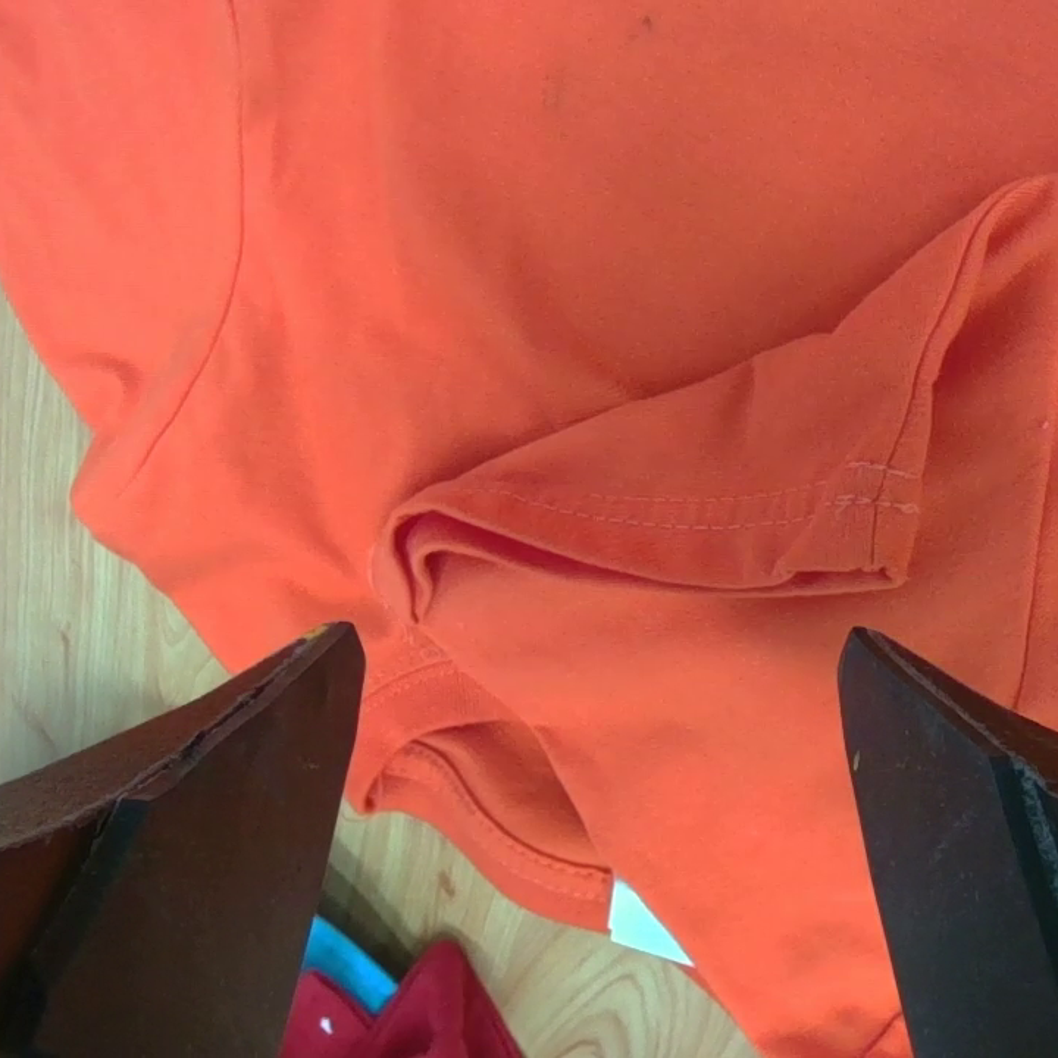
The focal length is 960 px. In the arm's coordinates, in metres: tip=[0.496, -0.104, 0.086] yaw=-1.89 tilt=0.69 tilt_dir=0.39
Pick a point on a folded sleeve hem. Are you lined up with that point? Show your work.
Folded sleeve hem: at (689, 519)
Where the gripper would land, going straight down: (715, 561)
Offset right in the image ≈ -0.009 m
Offset up in the image ≈ 0.004 m
Image right, in the arm's axes = (cos(yaw), sin(yaw)) = (cos(-1.89), sin(-1.89)) = (-0.314, -0.949)
Image up, in the arm's axes = (-sin(yaw), cos(yaw)) = (0.949, -0.314)
Move = offset right × image right + offset up × image up = -0.009 × (-0.314, -0.949) + 0.004 × (0.949, -0.314) = (0.007, 0.007) m
Target = tip + move = (0.496, -0.104) + (0.007, 0.007) = (0.503, -0.097) m
Length of the move = √(0.007² + 0.007²) = 0.010 m
Lined up (within 0.02 m)? 0.010 < 0.02, so yes
